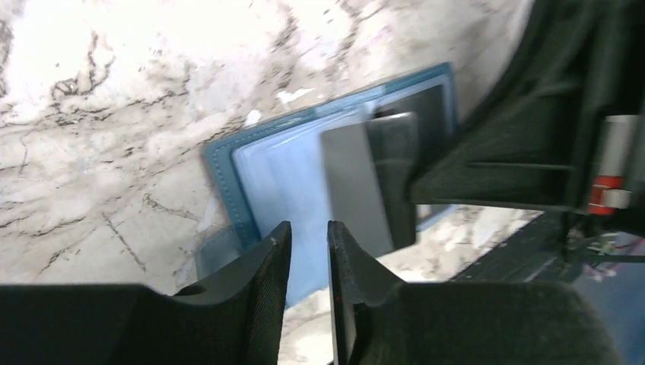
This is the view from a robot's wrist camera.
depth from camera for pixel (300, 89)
Around 163 mm.
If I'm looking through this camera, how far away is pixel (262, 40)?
148 mm, roughly.
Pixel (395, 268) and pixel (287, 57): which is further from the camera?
It would be pixel (395, 268).
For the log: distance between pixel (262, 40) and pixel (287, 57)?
Approximately 14 mm.
